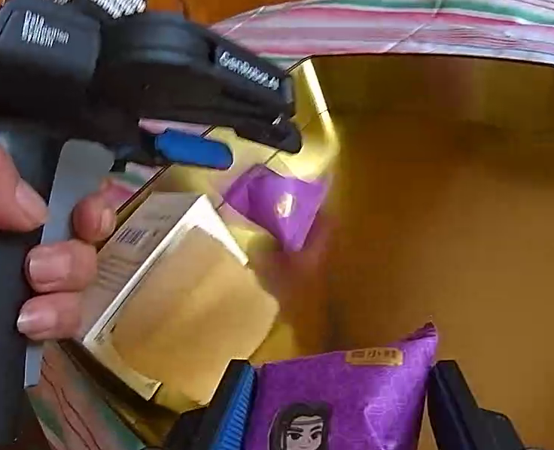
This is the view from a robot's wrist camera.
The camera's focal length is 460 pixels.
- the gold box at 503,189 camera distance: 24.3 cm.
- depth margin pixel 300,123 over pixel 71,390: 11.4 cm.
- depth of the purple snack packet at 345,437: 9.0 cm.
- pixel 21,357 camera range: 12.2 cm.
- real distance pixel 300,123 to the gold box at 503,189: 17.7 cm.
